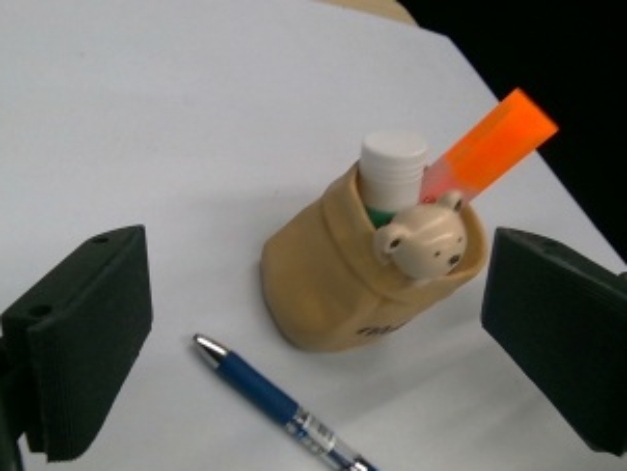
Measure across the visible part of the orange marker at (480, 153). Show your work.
Physical size ≈ 2.3 cm
Endpoints: (465, 136), (500, 175)
Apparent size = √((500 - 465)² + (175 - 136)²) = 52 px
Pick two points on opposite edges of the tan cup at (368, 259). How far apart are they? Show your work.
Physical size ≈ 6.9 cm
Endpoints: (324, 192), (409, 320)
Apparent size = √((409 - 324)² + (320 - 192)²) = 154 px
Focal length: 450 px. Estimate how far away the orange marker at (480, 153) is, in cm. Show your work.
Distance = focal length × physical size / apparent size = 450 × 2.3 / 52 = 19.9 cm
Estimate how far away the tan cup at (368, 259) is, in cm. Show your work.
Distance = focal length × physical size / apparent size = 450 × 6.9 / 154 = 20.2 cm
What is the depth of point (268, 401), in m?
0.191
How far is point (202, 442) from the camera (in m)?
0.177
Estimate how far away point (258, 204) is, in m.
0.260
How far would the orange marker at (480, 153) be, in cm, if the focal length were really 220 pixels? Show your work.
Distance = focal length × physical size / apparent size = 220 × 2.3 / 52 = 9.7 cm
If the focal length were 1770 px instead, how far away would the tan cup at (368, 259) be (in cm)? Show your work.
Distance = focal length × physical size / apparent size = 1770 × 6.9 / 154 = 79.3 cm
